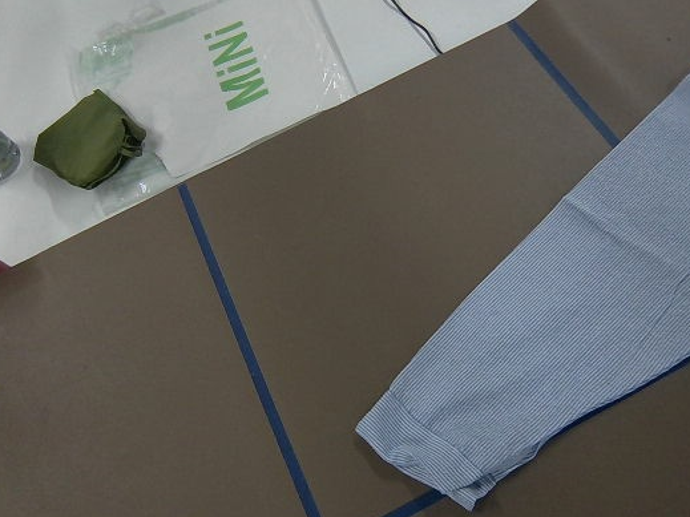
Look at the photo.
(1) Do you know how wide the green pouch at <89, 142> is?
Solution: 0.113m
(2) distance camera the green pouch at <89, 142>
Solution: 0.777m
